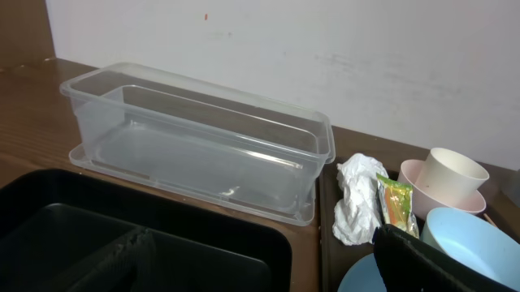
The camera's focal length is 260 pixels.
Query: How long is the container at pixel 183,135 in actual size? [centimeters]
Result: 29.4 cm.
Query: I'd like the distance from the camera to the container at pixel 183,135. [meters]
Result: 0.303 m.
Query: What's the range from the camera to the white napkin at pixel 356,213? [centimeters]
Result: 32.7 cm.
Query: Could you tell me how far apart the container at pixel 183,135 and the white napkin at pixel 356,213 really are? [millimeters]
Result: 230 mm.
